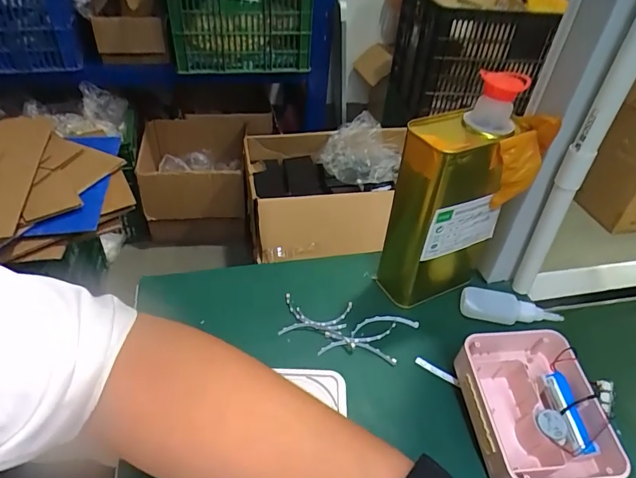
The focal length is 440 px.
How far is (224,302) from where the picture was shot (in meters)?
0.54

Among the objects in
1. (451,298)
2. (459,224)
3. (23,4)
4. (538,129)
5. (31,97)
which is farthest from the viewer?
(31,97)

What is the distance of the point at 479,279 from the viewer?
1.749ft

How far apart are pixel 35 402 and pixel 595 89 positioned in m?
0.47

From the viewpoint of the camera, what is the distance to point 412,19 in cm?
143.8

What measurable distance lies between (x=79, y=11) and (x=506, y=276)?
1.47m

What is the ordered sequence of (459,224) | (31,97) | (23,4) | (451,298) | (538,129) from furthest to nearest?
(31,97) > (23,4) > (451,298) > (459,224) > (538,129)

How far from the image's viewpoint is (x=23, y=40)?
4.254 feet

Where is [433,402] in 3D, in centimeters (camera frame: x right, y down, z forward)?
(11.0, 15.6, 41.9)

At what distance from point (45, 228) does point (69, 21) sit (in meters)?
0.73

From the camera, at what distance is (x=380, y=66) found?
5.949ft

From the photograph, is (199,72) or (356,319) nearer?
(356,319)

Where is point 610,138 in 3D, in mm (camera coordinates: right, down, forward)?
(1106, -380, 1665)

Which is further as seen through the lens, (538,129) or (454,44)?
(454,44)

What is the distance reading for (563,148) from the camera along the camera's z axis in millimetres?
405

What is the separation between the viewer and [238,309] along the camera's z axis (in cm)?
53.6

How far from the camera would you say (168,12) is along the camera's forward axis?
4.037 ft

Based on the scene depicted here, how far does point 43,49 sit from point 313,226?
3.188 feet

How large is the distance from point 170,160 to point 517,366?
1.36 m

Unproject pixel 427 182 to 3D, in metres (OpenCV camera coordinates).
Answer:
(0.100, -0.051, 0.404)

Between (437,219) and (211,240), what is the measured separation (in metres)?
1.26

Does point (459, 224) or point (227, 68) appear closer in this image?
point (459, 224)

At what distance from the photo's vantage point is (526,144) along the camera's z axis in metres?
0.39
